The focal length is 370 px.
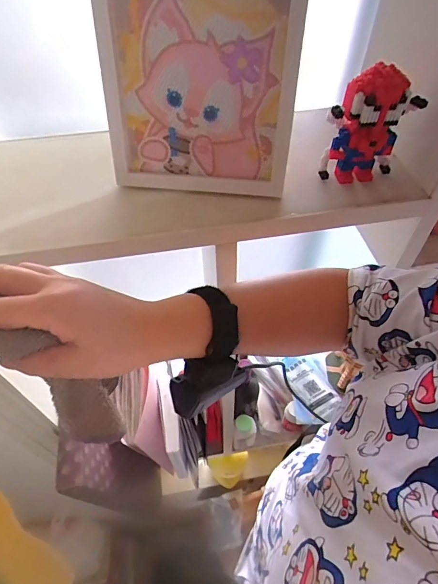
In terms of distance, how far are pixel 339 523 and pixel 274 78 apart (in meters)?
0.357

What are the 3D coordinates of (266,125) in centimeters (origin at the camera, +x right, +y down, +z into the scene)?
(4.5, -15.7, 35.4)

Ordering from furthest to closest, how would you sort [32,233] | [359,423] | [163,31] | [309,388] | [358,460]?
[309,388] → [32,233] → [163,31] → [359,423] → [358,460]

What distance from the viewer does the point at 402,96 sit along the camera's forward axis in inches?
12.56

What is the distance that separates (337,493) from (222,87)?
348 mm

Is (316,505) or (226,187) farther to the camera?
(226,187)

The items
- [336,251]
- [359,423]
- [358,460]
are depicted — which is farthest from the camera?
[336,251]

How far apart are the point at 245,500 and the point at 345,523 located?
102.8 centimetres

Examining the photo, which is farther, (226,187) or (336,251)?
(336,251)

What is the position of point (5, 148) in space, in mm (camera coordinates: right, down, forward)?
(-267, -178, 465)

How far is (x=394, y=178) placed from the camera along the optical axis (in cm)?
39.7

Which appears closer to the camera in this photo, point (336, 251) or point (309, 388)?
point (336, 251)

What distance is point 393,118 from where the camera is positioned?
342mm

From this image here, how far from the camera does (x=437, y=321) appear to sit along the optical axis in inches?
11.24

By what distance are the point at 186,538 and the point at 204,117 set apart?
5.884ft

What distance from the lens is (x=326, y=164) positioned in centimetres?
39.5

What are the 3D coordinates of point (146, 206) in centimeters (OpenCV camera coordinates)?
(-7.5, -8.8, 38.5)

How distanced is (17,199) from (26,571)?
340 mm

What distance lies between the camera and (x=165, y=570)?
158.8cm

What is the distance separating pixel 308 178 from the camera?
0.416 m

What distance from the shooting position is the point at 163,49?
0.330 m

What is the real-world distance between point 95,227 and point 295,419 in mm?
788

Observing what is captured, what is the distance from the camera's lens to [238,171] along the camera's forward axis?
38.2cm
